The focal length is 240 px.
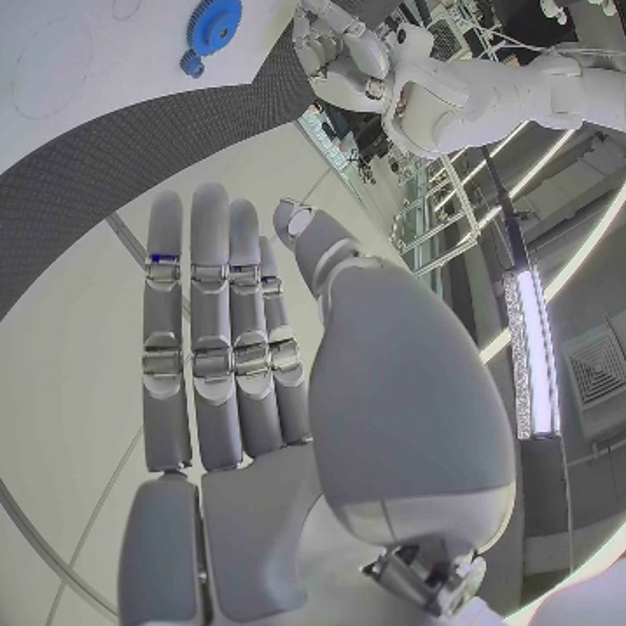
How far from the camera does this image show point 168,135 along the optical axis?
23.6 cm

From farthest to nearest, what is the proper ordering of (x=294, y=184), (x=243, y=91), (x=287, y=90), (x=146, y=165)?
(x=294, y=184), (x=287, y=90), (x=243, y=91), (x=146, y=165)

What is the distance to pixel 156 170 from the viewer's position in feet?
0.879

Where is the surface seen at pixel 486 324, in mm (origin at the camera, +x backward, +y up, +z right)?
(-2252, -116, 1966)

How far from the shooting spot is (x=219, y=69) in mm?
212

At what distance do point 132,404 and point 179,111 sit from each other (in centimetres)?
100.8

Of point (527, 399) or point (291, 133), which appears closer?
point (527, 399)

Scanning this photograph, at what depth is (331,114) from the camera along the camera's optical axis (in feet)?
5.607

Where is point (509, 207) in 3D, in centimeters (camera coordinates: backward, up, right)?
(-54.1, 25.5, 59.7)

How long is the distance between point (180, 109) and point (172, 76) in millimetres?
57

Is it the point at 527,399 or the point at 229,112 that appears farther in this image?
the point at 527,399

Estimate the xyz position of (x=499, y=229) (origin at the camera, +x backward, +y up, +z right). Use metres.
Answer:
(-2.407, 0.847, 2.392)

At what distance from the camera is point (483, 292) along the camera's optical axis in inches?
95.16

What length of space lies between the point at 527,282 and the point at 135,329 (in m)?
1.458

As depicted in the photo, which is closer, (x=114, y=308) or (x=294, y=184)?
(x=114, y=308)

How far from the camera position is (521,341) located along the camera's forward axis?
0.476m

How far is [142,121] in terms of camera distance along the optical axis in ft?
0.592

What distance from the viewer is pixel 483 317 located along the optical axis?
2.319 meters

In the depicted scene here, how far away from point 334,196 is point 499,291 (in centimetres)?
224.3

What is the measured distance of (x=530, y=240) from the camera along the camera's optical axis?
2.401 metres

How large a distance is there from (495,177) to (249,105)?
711mm

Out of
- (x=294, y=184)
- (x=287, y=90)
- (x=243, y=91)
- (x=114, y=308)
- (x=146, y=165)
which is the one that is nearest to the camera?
(x=146, y=165)

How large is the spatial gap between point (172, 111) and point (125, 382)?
0.984 m
